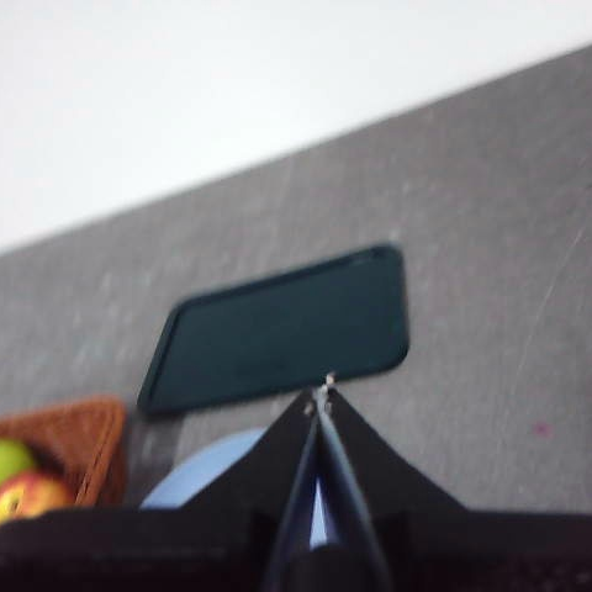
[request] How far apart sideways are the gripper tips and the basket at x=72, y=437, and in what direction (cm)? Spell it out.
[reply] Left twenty-two centimetres.
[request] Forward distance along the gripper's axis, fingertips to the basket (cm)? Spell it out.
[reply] Thirty centimetres.
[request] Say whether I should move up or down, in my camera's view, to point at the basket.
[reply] Down.
